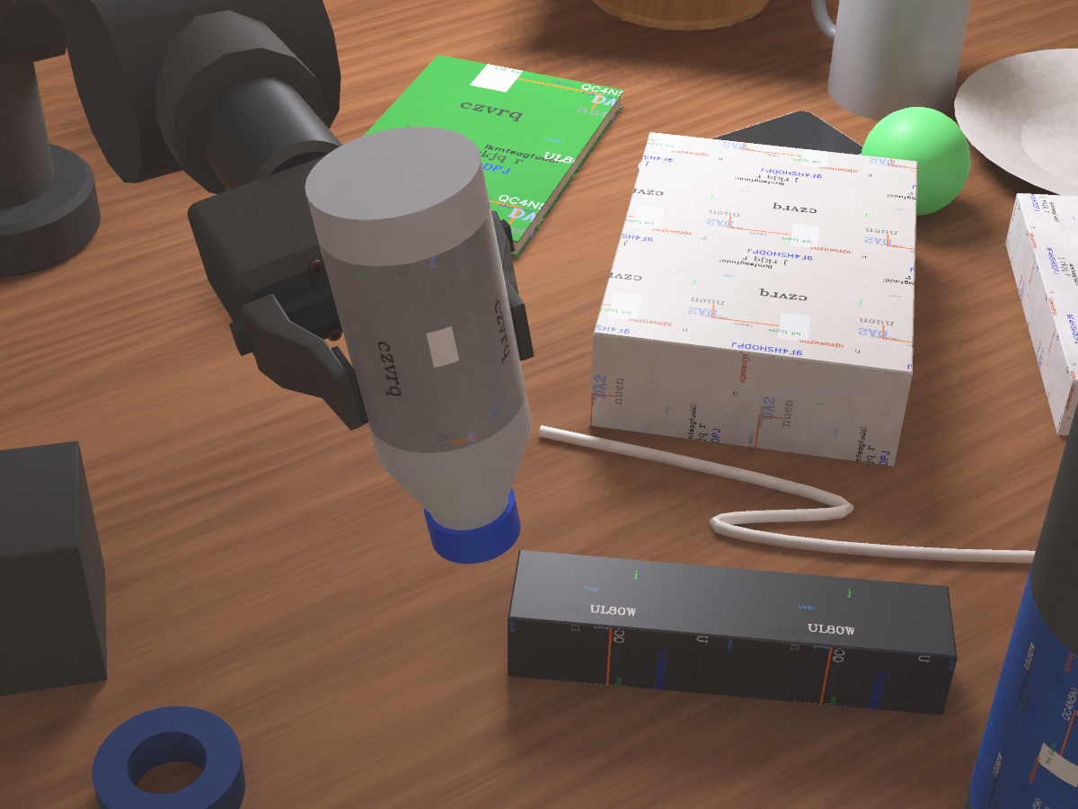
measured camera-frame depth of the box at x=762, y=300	85.9 cm
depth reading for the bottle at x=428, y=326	46.4 cm
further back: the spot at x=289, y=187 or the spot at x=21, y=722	the spot at x=21, y=722
